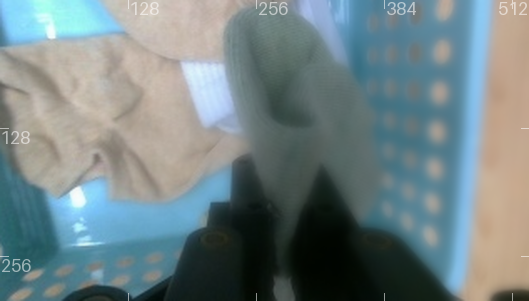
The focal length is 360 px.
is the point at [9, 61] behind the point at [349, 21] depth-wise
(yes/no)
No

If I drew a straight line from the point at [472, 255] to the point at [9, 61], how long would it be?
0.301 m

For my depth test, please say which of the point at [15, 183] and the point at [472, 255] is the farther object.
The point at [472, 255]

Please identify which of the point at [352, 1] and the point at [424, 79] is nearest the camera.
The point at [424, 79]

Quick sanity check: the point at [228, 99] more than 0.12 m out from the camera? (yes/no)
Yes

